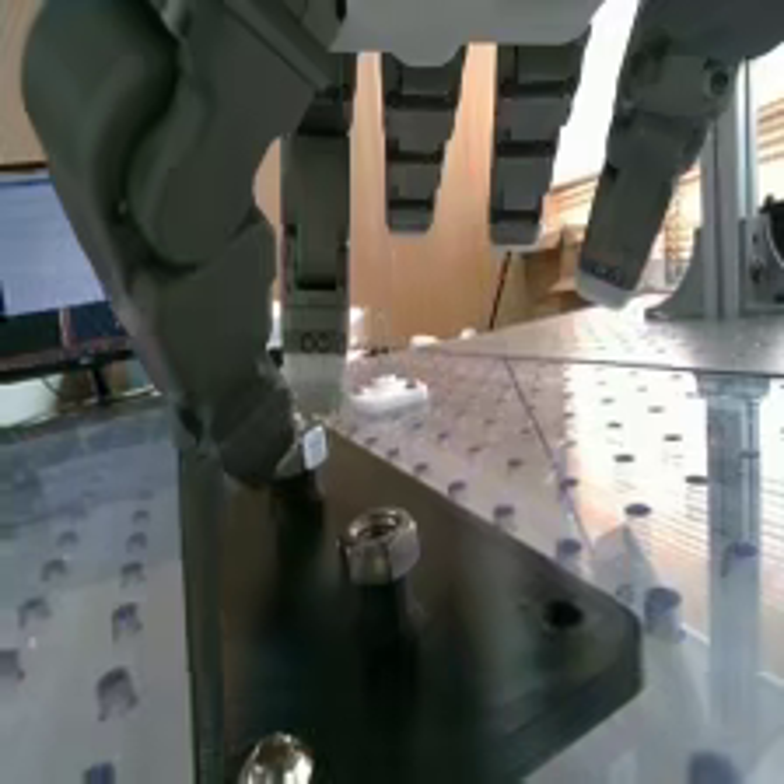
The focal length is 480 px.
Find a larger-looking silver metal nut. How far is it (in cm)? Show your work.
Pixel: (383, 544)
Edge pixels: (344, 546), (418, 546)
Size in the image = 418 - 344 = 74 px
Actual size ~ 1.3 cm
Distance from the camera = focal length * actual size / size in the image = 480 * 1.3 / 74 = 8.4 cm
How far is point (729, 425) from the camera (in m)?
0.17
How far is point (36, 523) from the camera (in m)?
0.20
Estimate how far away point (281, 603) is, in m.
0.10
